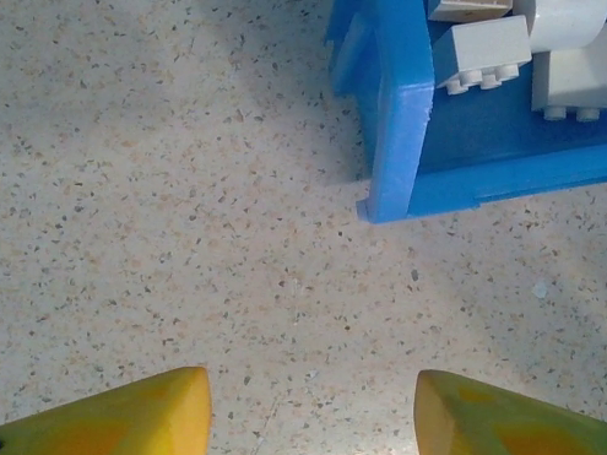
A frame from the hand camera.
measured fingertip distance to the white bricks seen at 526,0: 18.6 cm
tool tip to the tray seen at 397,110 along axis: 5.5 cm
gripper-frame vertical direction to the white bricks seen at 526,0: up
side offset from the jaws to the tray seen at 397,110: 2.2 cm right
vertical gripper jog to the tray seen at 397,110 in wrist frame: 4.2 cm up
